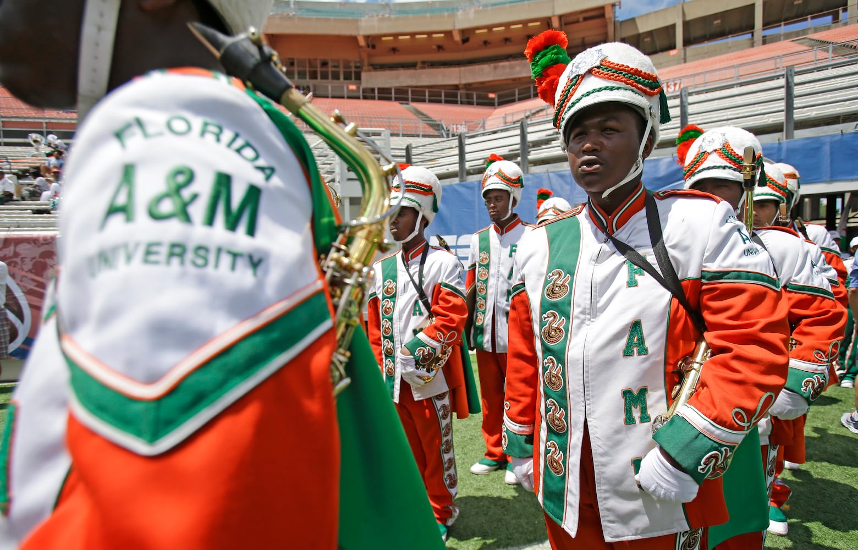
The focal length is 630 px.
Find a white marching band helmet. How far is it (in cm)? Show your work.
Position in the image: (598, 85)
Endpoints: (526, 49), (669, 121)
Apparent size = sqrt((669 - 526)**2 + (121 - 49)**2) = 160 px
Actual size ~ 33.6 cm
Distance from the camera = focal length * actual size / apparent size = 630 * 33.6 / 160 = 132.3 cm
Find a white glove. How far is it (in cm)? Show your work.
Position in the image: (665, 479)
Endpoints: (641, 463), (693, 498)
Apparent size = sqrt((693 - 641)**2 + (498 - 463)**2) = 63 px
Actual size ~ 11.6 cm
Distance from the camera = focal length * actual size / apparent size = 630 * 11.6 / 63 = 116.0 cm
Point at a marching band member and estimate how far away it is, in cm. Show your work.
Position in the image: (632, 327)
Endpoints: (615, 44), (645, 545)
Apparent size = sqrt((645 - 615)**2 + (545 - 44)**2) = 502 px
Actual size ~ 102.2 cm
Distance from the camera = focal length * actual size / apparent size = 630 * 102.2 / 502 = 128.3 cm
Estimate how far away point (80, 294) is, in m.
0.542
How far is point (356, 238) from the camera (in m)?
0.692
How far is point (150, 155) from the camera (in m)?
0.554
